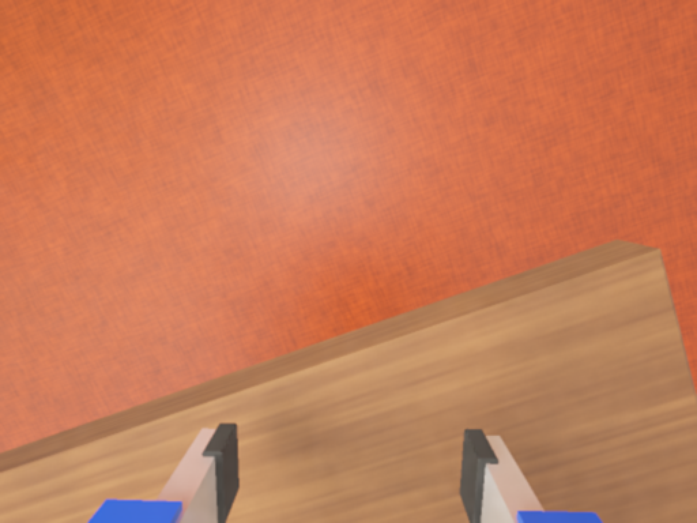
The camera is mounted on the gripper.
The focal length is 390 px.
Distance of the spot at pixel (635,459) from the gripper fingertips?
Approx. 0.120 m.
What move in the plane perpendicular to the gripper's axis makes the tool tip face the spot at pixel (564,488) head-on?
Right: 0.090 m and down: 0.031 m.
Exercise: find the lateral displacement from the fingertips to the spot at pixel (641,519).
Right: 0.124 m.
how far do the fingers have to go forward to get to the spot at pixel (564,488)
Approx. 0.025 m.
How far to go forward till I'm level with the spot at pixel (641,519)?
Approx. 0.024 m.
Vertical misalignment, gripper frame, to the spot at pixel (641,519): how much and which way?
Down: 0.045 m.
